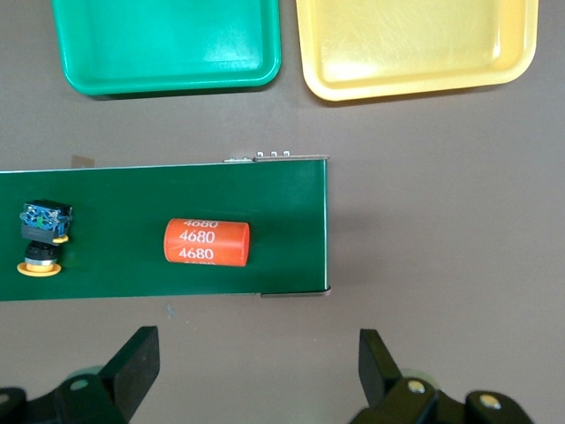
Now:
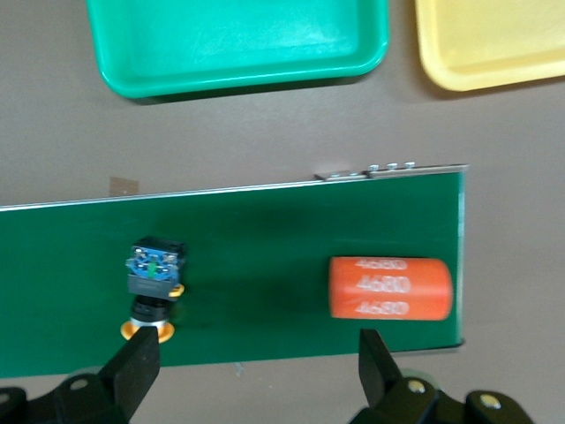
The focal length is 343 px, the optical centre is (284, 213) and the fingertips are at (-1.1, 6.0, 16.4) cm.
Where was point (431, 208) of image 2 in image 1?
[299, 185]
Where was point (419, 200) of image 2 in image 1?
[290, 179]
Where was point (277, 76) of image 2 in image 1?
[197, 84]
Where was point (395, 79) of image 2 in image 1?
[291, 90]
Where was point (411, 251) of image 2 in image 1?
[281, 218]
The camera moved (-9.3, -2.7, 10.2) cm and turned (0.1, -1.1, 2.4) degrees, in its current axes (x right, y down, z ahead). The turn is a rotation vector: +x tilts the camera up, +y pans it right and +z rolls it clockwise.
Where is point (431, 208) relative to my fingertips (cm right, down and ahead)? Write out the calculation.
Same point in image 1: (299, 185)
Lens distortion: small
With the camera's turn undone = (299, 185) rotated by (-0.1, 1.1, -2.4) degrees = (304, 185)
Shift in x = 304 - 431 = -127 px
Pixels from centre = 304 - 284 = 20 px
Depth = (focal length * move right - pixels from centre * move ahead) / shift = (343 * (-9.3) - 20 * 10.2) / (-127) = (-3189.9 - 204) / (-127) = -3393.9 / (-127) = 26.7 cm
Right of the camera = (x - centre x) * depth / focal length = (431 - 284) * 26.7 / 343 = 11.4 cm
Down from the camera = (y - centre y) * depth / focal length = (208 - 213) * 26.7 / 343 = -0.4 cm
From the fingertips = (right, down, depth) - fingertips = (11.4, -0.4, 26.7) - (-1.1, 6.0, 16.4) = (12.5, -6.4, 10.3) cm
Between the fingers? no
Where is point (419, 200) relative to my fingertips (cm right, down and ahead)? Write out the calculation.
Same point in image 1: (290, 179)
Lens distortion: small
With the camera's turn undone = (290, 179) rotated by (-0.1, 1.1, -2.4) degrees = (295, 179)
Shift in x = 295 - 419 = -124 px
Pixels from centre = 295 - 284 = 11 px
Depth = (focal length * move right - pixels from centre * move ahead) / shift = (343 * (-9.3) - 11 * 10.2) / (-124) = (-3189.9 - 112.2) / (-124) = -3302.1 / (-124) = 26.6 cm
Right of the camera = (x - centre x) * depth / focal length = (419 - 284) * 26.6 / 343 = 10.5 cm
Down from the camera = (y - centre y) * depth / focal length = (200 - 213) * 26.6 / 343 = -1.0 cm
From the fingertips = (right, down, depth) - fingertips = (10.5, -1.0, 26.6) - (-1.1, 6.0, 16.4) = (11.6, -7.0, 10.2) cm
Between the fingers? no
